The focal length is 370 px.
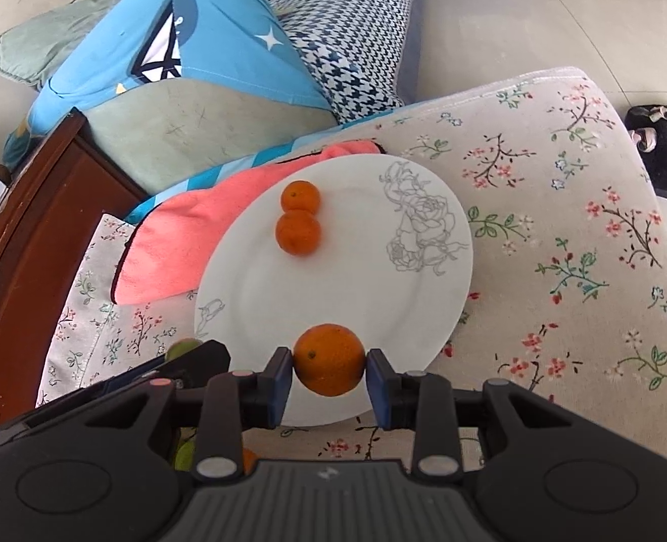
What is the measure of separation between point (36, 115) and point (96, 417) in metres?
0.594

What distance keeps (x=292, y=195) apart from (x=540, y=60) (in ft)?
2.890

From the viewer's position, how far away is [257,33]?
303 mm

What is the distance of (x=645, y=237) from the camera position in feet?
0.546

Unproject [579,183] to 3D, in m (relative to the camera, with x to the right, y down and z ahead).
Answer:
(0.163, -0.057, 0.205)

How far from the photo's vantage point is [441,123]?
293mm

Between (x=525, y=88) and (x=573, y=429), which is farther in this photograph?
(x=525, y=88)

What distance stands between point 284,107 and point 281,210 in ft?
0.454

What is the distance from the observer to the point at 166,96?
36.4 cm

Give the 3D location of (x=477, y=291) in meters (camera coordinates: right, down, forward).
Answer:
(0.083, 0.012, 0.206)

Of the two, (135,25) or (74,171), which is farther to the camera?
(74,171)

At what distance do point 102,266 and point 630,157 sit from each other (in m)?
0.554

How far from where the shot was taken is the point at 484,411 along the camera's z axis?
0.272ft

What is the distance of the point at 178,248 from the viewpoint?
12.96 inches

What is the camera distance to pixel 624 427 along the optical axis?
5.10 inches

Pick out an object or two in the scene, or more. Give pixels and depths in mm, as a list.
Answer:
- cushion (201, 38): 296 mm
- white plate (358, 283): 241 mm
- orange (330, 359): 135 mm

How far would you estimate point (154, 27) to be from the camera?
283 mm

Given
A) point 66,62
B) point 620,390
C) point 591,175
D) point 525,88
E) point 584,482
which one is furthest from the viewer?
point 66,62
